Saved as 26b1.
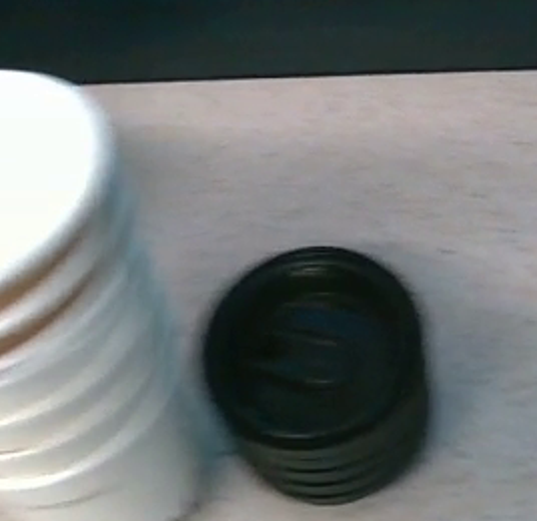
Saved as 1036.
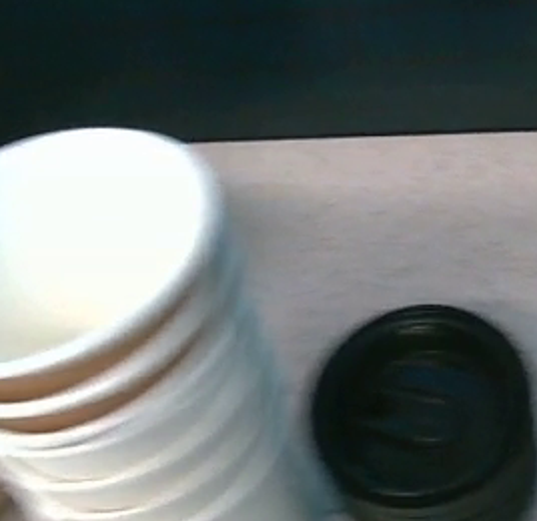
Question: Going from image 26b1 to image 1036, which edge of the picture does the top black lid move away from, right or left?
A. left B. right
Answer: A.

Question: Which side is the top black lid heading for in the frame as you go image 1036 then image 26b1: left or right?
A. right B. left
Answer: B.

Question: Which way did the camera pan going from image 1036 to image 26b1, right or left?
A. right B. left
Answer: A.

